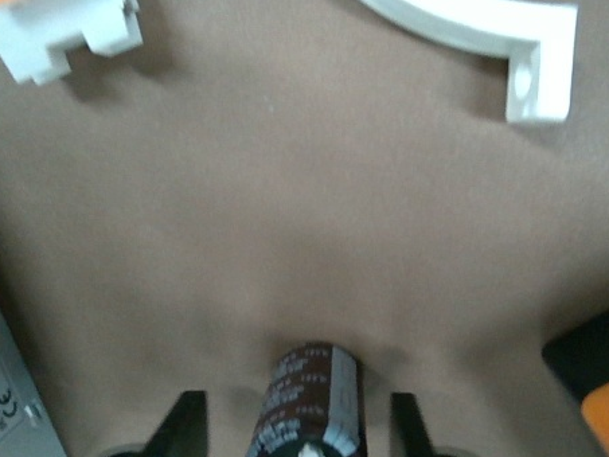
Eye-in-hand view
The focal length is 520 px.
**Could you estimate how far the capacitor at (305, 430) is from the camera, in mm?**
117 millimetres

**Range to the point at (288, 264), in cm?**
15.8 centimetres

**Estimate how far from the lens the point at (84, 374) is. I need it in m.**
0.169 metres

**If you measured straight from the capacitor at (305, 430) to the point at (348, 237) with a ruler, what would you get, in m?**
0.059 metres

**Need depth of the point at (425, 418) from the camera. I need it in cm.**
16.5 centimetres

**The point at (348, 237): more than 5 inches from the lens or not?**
Yep

